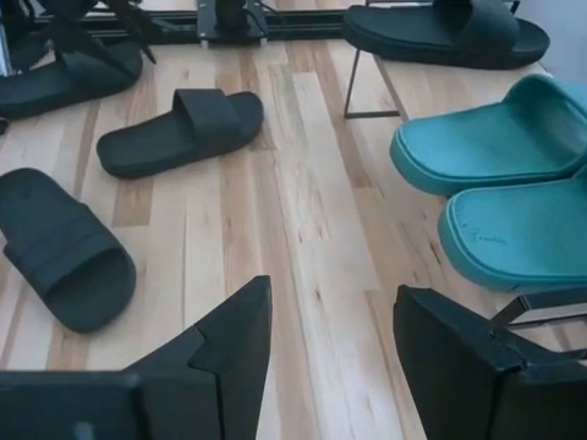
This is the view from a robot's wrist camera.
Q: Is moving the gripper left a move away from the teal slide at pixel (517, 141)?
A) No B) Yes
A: B
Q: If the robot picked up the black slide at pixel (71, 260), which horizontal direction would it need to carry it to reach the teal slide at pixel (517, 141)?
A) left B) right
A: B
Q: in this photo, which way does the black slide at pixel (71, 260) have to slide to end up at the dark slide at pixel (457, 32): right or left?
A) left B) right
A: B
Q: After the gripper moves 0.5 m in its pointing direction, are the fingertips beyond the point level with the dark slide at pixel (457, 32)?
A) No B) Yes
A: B
